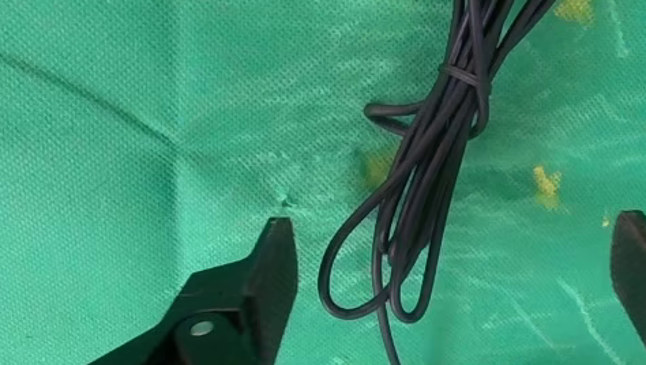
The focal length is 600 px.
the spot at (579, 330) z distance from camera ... 204 mm
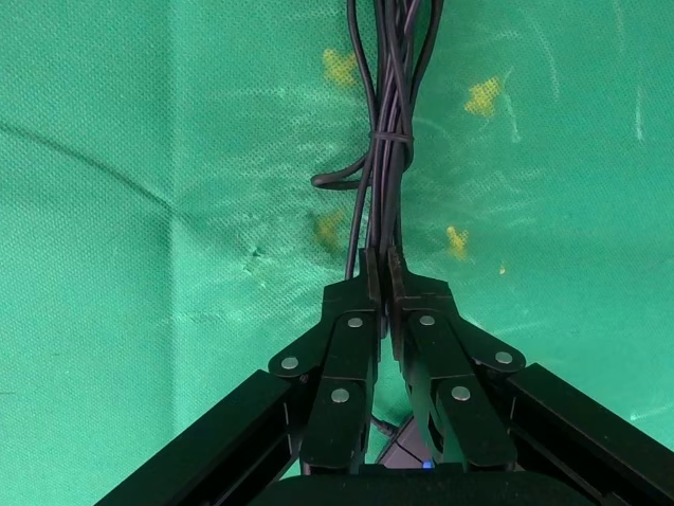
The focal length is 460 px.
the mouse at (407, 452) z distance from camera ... 216 mm
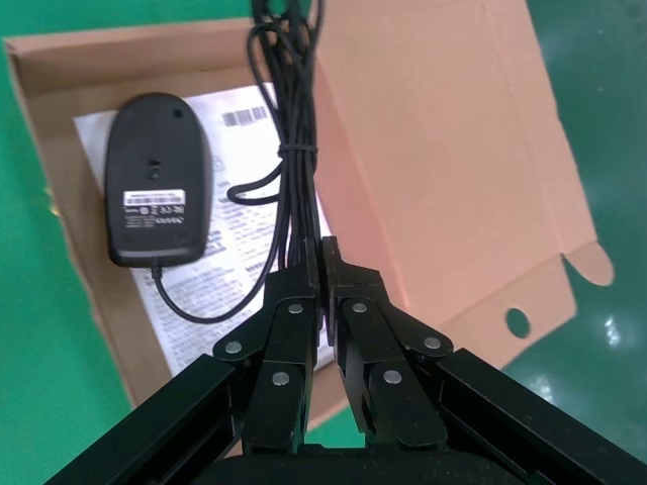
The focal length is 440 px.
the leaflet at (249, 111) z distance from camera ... 324 mm
